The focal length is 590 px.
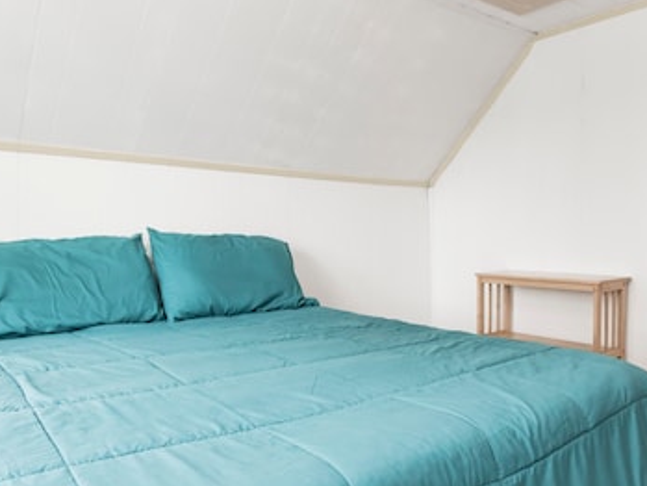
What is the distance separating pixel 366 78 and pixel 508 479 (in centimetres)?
235

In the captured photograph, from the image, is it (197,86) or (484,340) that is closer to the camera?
(484,340)

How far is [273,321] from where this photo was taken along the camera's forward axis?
237 cm

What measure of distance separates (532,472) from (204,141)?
2286 mm

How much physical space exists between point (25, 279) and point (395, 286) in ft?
6.84

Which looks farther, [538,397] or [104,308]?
[104,308]

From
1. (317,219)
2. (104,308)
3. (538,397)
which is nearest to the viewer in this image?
(538,397)

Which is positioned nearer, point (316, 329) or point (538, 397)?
point (538, 397)

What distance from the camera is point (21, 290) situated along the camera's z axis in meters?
2.25

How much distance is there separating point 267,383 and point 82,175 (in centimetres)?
172

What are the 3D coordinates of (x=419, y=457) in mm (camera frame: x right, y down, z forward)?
(163, 357, 971)

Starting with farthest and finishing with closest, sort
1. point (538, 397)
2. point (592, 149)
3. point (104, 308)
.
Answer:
point (592, 149)
point (104, 308)
point (538, 397)

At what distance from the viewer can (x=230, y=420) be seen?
1.15 m

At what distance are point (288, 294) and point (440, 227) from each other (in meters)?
1.44

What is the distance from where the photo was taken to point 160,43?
2494 millimetres

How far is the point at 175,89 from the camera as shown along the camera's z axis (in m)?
2.68

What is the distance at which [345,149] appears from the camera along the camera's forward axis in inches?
132

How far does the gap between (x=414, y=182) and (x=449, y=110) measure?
0.57m

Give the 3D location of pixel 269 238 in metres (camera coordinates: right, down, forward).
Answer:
(-0.25, -0.02, 2.99)

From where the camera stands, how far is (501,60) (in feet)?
10.5

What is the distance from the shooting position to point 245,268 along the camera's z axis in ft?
8.86

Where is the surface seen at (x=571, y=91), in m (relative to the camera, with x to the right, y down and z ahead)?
(1.32, -0.81, 2.95)

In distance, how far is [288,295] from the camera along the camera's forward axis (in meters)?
2.74
